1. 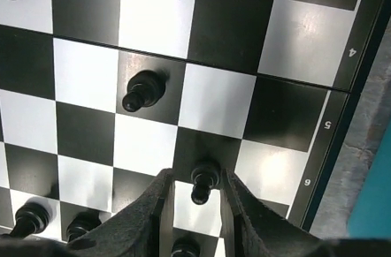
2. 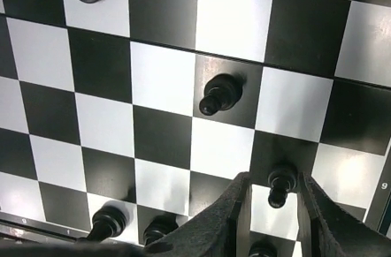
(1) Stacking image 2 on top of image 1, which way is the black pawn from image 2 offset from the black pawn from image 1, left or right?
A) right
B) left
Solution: A)
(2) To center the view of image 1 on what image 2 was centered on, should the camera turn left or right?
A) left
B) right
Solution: A)
